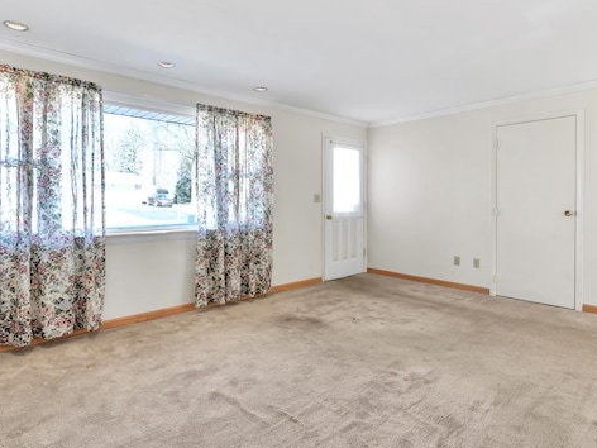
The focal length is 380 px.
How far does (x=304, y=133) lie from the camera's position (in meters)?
5.22

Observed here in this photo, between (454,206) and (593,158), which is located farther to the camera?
(454,206)

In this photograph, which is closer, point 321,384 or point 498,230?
point 321,384

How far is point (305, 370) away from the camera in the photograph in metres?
2.79

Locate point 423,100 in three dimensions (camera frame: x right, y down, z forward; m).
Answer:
(1.55, -1.55, 4.71)

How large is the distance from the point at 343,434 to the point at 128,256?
266cm

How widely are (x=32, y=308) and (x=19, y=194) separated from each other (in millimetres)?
949

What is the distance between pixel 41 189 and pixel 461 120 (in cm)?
485

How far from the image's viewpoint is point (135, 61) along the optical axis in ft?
11.0

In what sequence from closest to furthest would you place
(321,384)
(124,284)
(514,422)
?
1. (514,422)
2. (321,384)
3. (124,284)

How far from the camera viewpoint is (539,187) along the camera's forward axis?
4.42 meters

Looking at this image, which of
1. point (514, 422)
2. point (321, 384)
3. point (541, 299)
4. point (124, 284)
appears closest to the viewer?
point (514, 422)

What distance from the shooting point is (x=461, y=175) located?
5108mm

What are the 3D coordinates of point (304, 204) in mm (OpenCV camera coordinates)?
(74, -286, 5270)

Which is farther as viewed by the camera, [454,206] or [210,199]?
[454,206]

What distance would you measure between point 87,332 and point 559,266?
491 centimetres

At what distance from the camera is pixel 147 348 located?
10.4 ft

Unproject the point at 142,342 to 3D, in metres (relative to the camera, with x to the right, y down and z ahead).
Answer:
(-1.34, 1.00, 3.29)

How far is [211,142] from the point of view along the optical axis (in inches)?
164

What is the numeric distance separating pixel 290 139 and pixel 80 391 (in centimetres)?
363

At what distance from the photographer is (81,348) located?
3.14 m

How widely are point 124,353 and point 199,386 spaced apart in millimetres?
893

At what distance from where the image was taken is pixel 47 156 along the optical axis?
312 centimetres
